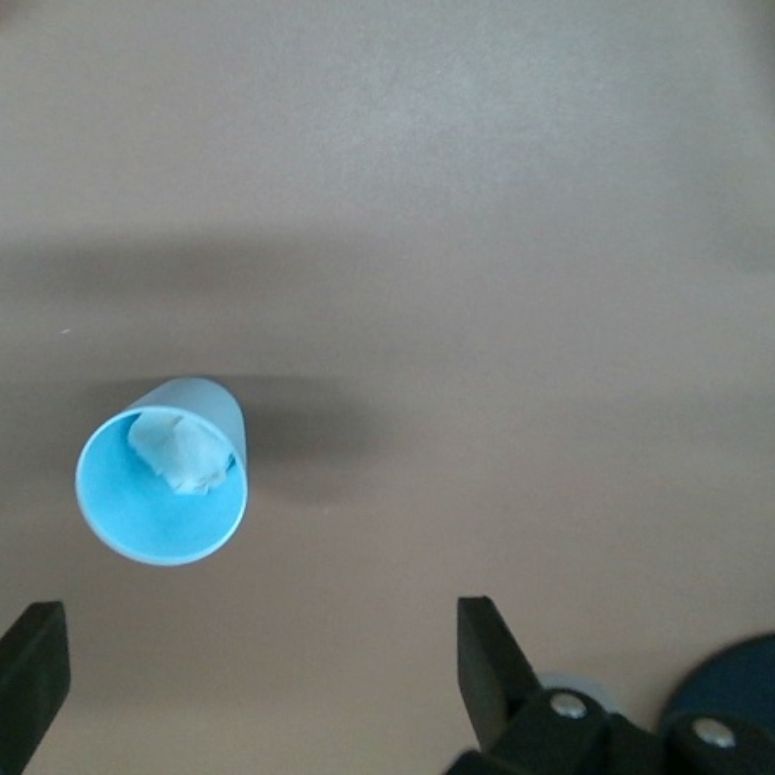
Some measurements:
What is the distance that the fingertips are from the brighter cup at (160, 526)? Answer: The gap between the jaw tips and the brighter cup at (160, 526) is about 175 mm.
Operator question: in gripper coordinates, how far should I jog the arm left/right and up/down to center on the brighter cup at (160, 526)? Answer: To line the gripper up with the brighter cup at (160, 526) in its own frame, it should move 60 mm to the left and 38 mm down.
